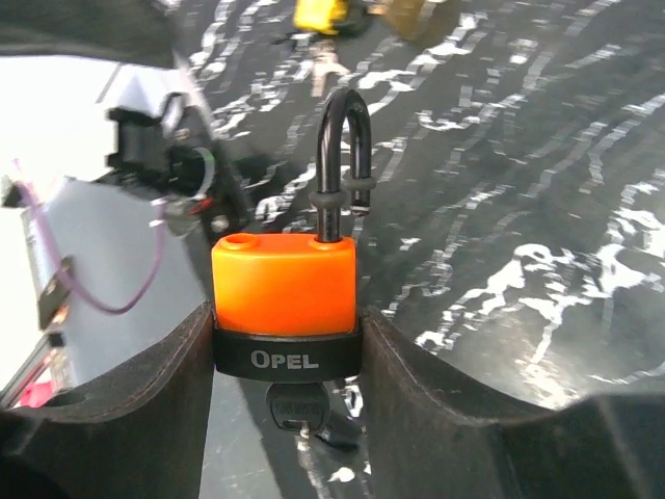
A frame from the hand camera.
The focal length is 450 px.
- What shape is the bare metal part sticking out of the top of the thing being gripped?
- It is shaped like an upside-down U, or a hook.
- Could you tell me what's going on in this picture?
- A dark two-fingered gripper is holding an orange padlock with a black base above a dark surface with white marble-like veins. A yellow object and a key lie blurred near the top. On the left there is a pale area with blurry dark equipment and a thin purple cable.
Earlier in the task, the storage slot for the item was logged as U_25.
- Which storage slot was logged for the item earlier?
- The storage slot was logged as U_25.
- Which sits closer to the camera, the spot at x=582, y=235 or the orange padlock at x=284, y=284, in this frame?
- The orange padlock at x=284, y=284, it seems.
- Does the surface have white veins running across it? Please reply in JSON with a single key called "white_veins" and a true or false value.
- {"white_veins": true}
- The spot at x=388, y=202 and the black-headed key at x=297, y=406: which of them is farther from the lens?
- The spot at x=388, y=202 is the farther one.
